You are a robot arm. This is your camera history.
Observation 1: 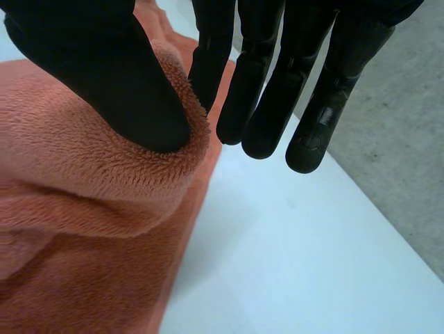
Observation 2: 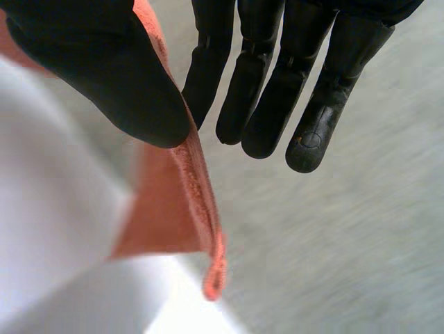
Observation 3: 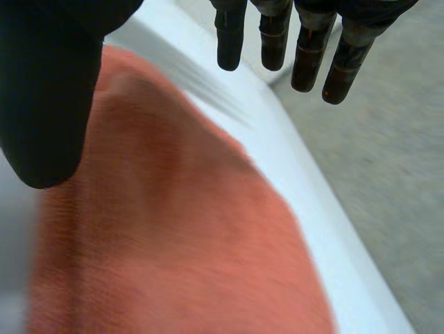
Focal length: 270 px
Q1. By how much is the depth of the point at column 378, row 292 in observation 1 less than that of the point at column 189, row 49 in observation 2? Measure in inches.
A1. 9.2 inches.

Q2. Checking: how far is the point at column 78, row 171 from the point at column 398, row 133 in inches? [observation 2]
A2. About 27.5 inches.

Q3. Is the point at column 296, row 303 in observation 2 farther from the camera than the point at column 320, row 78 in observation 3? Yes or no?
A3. No.

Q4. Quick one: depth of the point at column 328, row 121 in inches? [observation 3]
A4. About 26.7 inches.

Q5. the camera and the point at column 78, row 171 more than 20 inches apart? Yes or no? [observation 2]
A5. Yes.

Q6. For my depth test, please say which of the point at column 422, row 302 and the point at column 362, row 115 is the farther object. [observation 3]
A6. The point at column 362, row 115.

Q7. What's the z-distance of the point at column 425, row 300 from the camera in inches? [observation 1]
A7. About 18.9 inches.

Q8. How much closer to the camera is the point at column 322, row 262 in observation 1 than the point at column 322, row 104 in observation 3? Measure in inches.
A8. 13.3 inches.

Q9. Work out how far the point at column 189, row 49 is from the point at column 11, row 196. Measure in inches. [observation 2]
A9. About 18.1 inches.

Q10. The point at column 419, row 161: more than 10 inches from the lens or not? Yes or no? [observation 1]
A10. Yes.

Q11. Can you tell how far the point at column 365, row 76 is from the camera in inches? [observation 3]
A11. About 25.5 inches.

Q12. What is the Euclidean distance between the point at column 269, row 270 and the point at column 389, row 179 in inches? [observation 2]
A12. About 12.8 inches.

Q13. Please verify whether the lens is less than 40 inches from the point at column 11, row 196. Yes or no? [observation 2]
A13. Yes.

